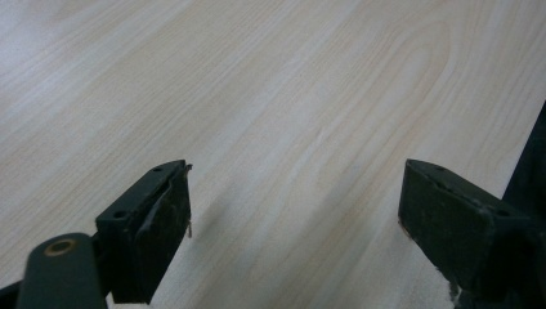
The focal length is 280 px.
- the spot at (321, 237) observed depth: 118 millimetres
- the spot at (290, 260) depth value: 114 millimetres
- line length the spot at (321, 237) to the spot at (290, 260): 16 millimetres
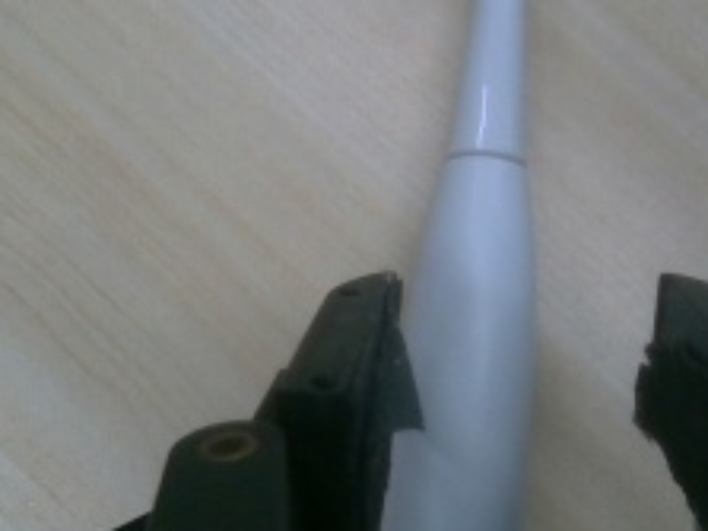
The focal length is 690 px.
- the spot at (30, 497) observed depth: 147 millimetres
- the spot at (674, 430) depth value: 87 millimetres
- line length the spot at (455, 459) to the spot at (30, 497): 90 millimetres
